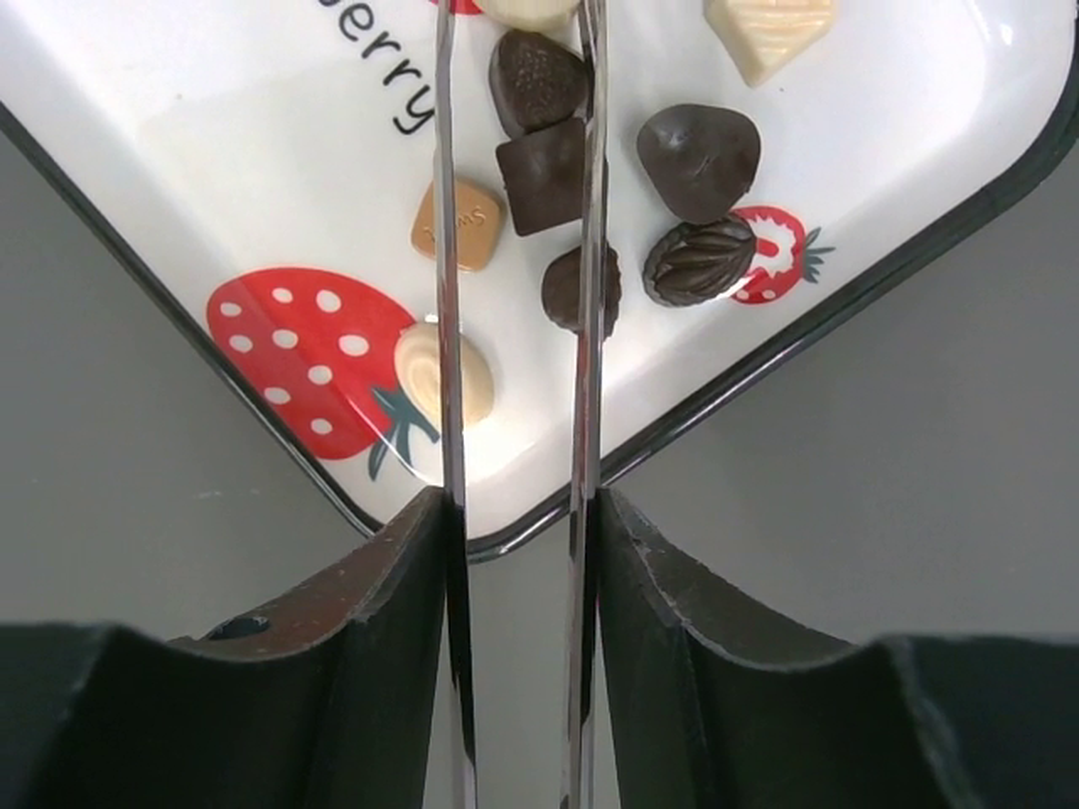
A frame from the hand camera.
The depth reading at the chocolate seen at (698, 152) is 18.6cm.
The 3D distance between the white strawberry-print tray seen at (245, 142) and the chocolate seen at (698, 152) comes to 14.0cm.
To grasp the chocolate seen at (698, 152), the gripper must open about 3.3cm.
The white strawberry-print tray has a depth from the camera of 20.7cm.
